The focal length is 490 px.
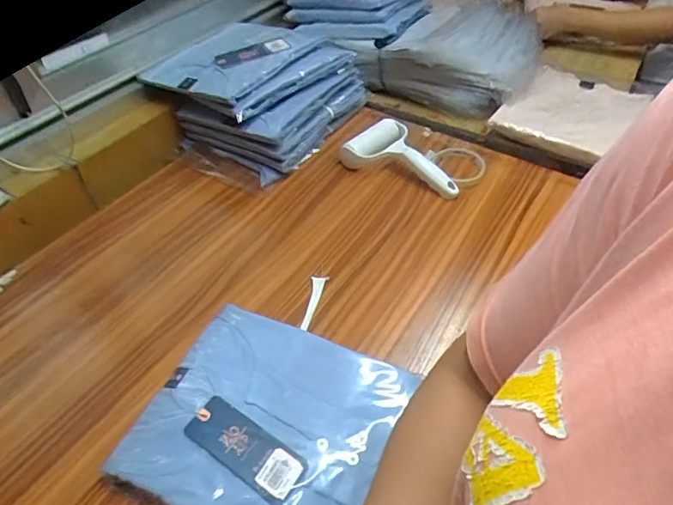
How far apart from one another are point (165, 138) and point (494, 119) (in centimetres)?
54.8

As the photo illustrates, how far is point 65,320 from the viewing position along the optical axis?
0.600m

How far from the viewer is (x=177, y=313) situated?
0.611 metres

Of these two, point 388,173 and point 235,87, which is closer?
point 235,87

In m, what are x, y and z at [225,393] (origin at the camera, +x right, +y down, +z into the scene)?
(-0.112, 0.142, 0.490)

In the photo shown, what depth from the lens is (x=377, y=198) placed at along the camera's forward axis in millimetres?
751

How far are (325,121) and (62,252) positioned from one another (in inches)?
17.69

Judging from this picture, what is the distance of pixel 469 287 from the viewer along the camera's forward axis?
635 mm

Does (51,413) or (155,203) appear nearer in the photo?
(51,413)

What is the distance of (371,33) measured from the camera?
921 millimetres

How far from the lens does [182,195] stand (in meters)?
0.756

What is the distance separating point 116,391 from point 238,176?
0.380m

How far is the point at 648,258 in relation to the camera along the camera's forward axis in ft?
0.567

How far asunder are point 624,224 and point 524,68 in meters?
0.774

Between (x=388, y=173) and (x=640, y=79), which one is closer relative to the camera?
(x=388, y=173)

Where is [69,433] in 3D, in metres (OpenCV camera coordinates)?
(-0.272, 0.185, 0.498)

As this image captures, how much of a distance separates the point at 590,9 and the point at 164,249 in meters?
1.101

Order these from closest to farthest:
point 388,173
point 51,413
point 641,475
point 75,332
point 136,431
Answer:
point 641,475
point 136,431
point 51,413
point 75,332
point 388,173

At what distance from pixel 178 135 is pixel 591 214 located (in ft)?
2.364

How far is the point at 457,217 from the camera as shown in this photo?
720 millimetres

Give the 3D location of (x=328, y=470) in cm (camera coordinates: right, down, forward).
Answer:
(-0.7, 19.6, 44.0)

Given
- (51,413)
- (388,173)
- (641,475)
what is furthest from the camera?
(388,173)

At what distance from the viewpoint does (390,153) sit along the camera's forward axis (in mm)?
774
